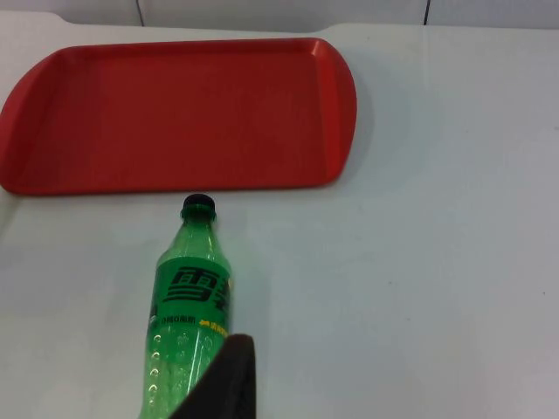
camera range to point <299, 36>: 73.4 cm
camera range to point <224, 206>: 52.3 cm
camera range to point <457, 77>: 64.5 cm
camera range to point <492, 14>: 69.9 cm
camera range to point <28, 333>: 44.1 cm
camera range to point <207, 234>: 45.9 cm
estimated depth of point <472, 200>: 51.3 cm
